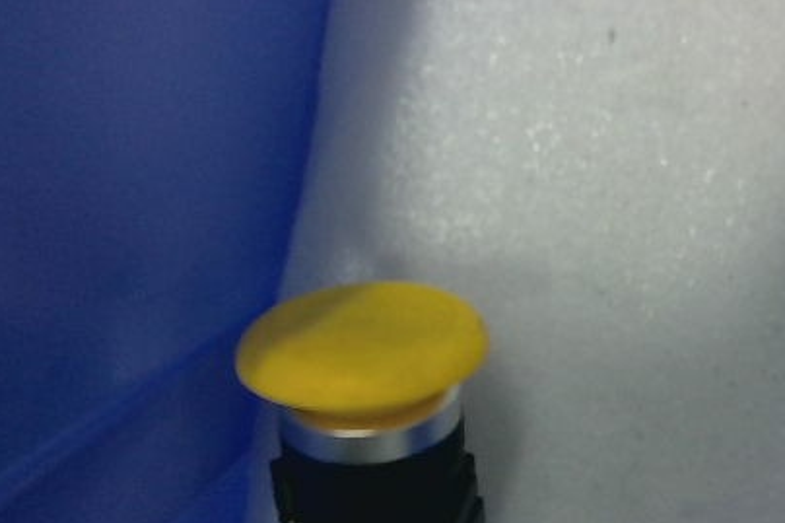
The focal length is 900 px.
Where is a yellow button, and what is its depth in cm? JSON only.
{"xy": [362, 348], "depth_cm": 13.7}
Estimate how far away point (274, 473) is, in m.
0.14
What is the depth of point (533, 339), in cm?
16.6
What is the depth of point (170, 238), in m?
0.13
